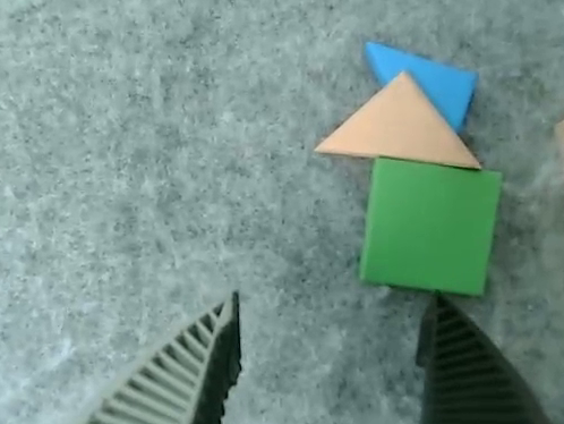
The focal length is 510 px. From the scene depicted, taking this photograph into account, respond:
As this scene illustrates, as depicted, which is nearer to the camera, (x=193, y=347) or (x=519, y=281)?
(x=193, y=347)

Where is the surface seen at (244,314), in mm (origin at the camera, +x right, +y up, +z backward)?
(-11, -29, -143)

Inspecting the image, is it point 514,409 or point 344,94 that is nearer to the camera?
point 514,409

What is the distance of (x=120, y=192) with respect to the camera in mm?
151

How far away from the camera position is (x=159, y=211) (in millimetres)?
149

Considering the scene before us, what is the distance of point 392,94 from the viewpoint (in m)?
0.131

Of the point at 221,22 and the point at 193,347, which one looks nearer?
the point at 193,347

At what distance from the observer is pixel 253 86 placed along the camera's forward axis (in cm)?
15.0

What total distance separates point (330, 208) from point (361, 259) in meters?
0.019

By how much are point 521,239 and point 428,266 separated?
30mm

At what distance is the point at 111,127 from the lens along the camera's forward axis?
0.504 feet

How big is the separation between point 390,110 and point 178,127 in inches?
2.41

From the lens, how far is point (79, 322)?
148 millimetres

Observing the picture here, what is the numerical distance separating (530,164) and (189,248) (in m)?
0.098

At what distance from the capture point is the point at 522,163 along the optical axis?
14.0cm

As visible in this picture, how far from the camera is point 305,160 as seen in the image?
0.146 m

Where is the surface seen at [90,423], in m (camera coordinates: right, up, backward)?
(-0.031, -0.035, -0.083)

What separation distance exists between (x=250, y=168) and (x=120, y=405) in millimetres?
78

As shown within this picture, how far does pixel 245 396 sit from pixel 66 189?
79 millimetres

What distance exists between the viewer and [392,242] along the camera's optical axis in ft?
0.426

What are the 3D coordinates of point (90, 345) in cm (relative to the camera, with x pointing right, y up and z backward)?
(-5.5, -3.8, -14.7)
